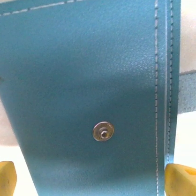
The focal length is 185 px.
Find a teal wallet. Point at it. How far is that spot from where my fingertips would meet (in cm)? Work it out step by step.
Where the fingertips would meet: at (89, 171), depth ≈ 9.4 cm
Teal wallet: at (82, 84), depth ≈ 6.9 cm
Ahead = object depth − fingertip depth = 6.9 − 9.4 = -2.5 cm
Right of the fingertips ≈ -0.3 cm
Down from the fingertips ≈ -4.2 cm
Straight-line distance = √(ahead² + right² + down²) = √((-2.5)² + (-0.3)² + (-4.2)²) = 4.9 cm
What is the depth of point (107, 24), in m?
0.061
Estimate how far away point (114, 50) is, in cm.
6.4
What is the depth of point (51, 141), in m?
0.079
